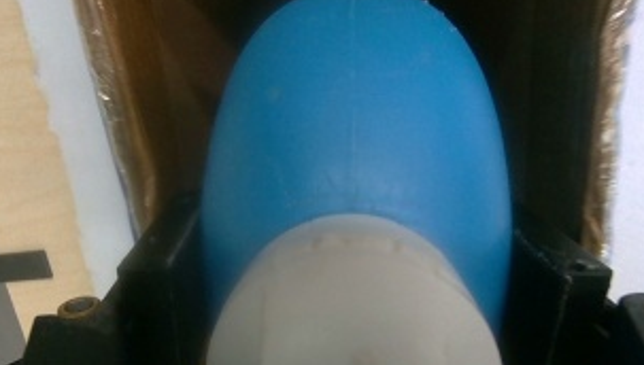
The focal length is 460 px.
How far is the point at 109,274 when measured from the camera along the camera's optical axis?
0.294 metres

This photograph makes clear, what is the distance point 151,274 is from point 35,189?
27.6 centimetres

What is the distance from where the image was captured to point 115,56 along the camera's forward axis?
0.332ft

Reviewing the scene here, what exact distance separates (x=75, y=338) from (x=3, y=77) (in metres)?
0.281

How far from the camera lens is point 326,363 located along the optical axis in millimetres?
55

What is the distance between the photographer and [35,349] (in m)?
0.059

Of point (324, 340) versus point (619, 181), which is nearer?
point (324, 340)

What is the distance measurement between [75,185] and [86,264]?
0.197 feet

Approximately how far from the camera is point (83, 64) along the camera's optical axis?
0.840ft

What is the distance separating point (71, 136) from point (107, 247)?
73mm

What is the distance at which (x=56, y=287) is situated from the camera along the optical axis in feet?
1.020

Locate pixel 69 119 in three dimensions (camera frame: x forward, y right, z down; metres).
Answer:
(0.264, -0.149, -0.037)

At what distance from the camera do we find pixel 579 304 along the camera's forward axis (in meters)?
0.073

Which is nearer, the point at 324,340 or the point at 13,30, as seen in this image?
the point at 324,340

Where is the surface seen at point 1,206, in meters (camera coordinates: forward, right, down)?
(0.297, -0.217, 0.016)

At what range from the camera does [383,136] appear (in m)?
0.077

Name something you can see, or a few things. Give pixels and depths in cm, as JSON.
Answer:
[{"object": "white cap", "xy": [356, 338], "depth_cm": 5.6}]
